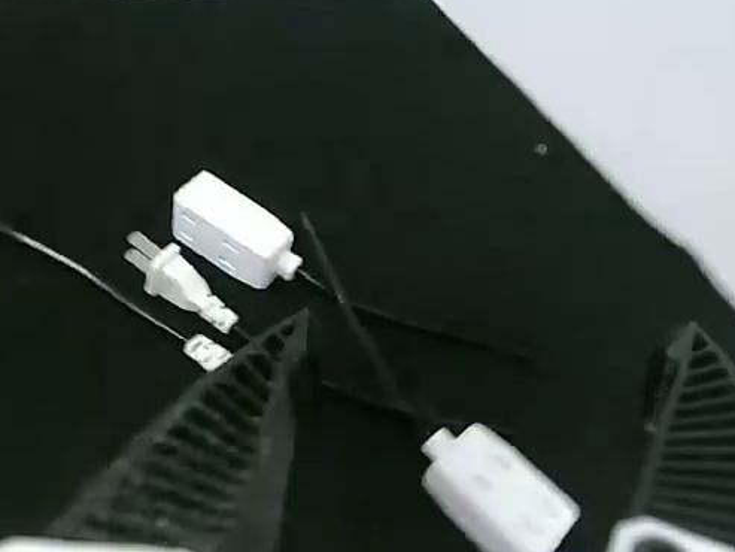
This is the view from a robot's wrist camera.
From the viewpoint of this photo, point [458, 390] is 0.290 meters away.
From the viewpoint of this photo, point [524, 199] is 0.381 meters away.
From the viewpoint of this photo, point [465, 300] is 0.323 meters away.
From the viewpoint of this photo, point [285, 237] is 0.283 meters away.
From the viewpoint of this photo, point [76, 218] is 0.287 meters away.
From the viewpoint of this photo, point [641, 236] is 0.393 meters away.
